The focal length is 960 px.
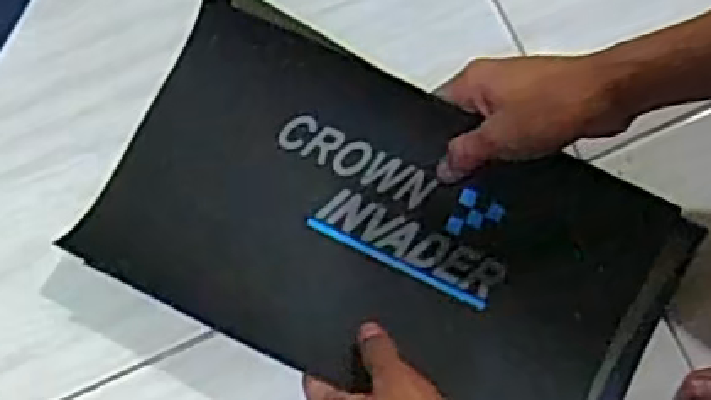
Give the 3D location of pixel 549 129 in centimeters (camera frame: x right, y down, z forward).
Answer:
(10.6, -3.9, 52.4)

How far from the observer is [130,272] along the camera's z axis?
58.8 cm

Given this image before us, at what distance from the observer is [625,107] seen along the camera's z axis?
0.52 meters

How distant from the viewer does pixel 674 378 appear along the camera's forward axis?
584 mm

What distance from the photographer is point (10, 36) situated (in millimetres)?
639

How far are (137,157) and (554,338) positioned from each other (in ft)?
0.94

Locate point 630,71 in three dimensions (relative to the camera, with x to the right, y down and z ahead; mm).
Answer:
(146, -68, 507)

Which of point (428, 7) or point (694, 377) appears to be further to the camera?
point (428, 7)

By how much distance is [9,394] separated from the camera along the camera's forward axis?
0.59m

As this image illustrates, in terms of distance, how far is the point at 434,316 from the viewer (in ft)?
1.96

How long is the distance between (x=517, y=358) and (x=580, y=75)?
0.591ft

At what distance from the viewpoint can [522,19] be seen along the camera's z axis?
2.150 ft

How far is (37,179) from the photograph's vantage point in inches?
24.40

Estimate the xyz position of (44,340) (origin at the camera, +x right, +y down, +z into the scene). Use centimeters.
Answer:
(-19.3, 8.7, 60.1)

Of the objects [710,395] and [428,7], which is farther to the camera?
[428,7]

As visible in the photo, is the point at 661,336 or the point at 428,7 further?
the point at 428,7

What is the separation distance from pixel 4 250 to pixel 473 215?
29.7 cm

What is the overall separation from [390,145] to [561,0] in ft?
0.52

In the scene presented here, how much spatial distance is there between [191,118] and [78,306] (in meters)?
0.14

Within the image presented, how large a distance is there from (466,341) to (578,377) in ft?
0.23

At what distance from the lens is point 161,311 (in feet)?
1.94
